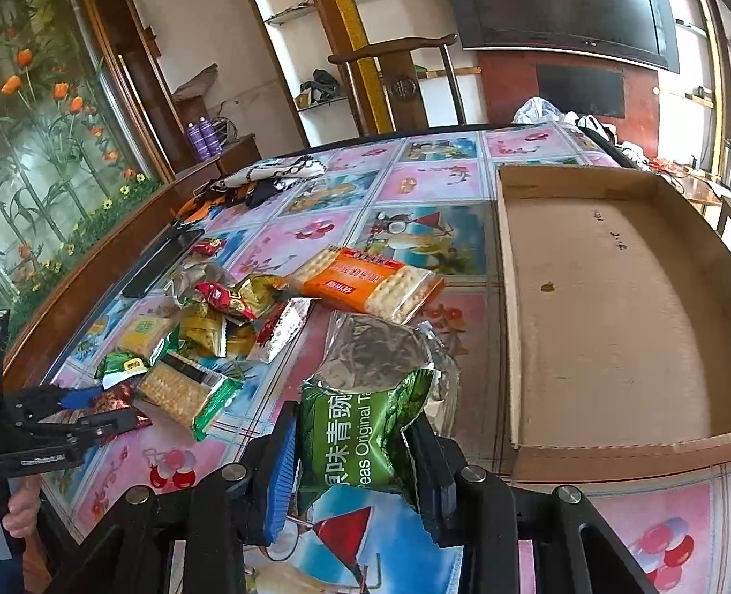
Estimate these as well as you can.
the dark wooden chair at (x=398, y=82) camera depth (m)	1.006
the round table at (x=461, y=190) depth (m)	0.377
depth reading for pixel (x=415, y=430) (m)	0.092
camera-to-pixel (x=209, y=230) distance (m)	0.508
